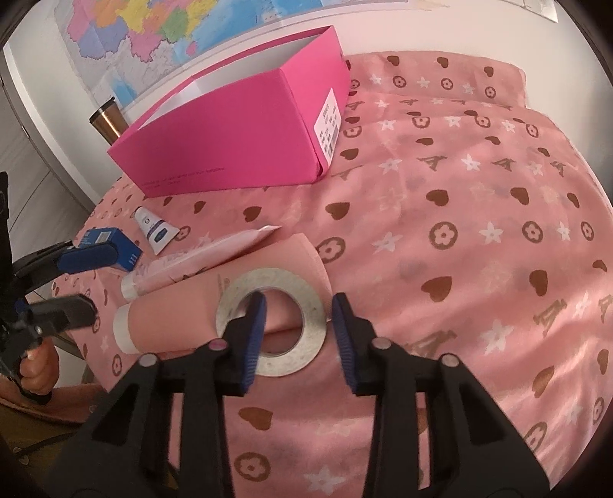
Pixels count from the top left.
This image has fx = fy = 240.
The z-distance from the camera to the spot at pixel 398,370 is 6.3 centimetres.
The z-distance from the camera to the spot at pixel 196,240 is 20.8 centimetres.
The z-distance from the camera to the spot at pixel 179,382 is 6.2 centimetres.
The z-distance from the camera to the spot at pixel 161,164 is 23.2 centimetres.
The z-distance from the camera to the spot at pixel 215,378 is 6.3 centimetres.
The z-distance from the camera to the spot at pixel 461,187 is 14.7 centimetres.
